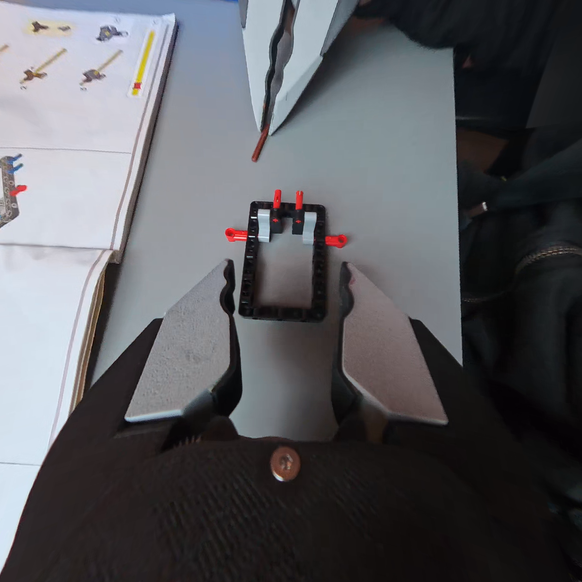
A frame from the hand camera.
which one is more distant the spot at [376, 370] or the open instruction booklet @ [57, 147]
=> The open instruction booklet @ [57, 147].
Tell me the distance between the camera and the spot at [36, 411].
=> About 14.5 centimetres.
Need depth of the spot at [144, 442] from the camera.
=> About 5.7 centimetres.
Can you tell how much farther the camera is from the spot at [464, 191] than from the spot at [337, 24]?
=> About 5.9 centimetres.
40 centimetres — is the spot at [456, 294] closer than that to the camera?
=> Yes.
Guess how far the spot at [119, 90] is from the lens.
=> About 21.9 centimetres.
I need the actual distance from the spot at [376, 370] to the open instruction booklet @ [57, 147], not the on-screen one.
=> About 28.0 centimetres.
